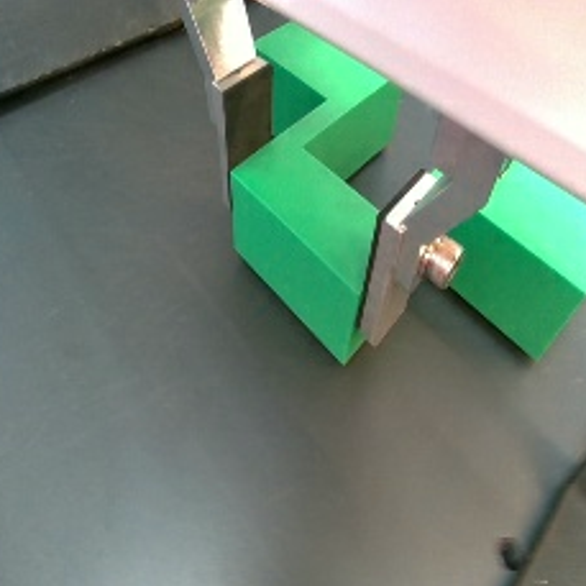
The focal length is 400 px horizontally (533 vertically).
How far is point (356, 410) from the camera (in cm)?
14.3
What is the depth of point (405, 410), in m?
0.144
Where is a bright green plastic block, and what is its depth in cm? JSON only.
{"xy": [300, 223], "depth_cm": 14.6}
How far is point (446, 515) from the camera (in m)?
0.127
